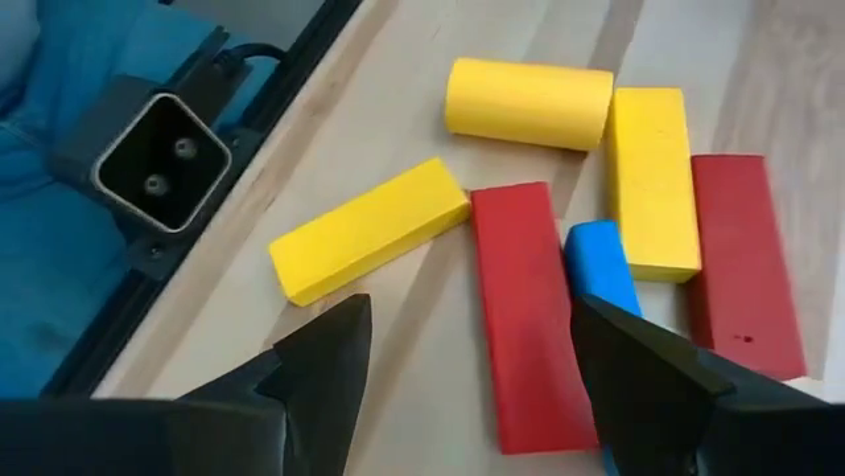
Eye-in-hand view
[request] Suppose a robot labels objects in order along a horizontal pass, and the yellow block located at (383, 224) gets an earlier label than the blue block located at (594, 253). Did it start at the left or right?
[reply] left
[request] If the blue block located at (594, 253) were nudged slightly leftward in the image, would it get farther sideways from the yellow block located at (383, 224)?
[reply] no
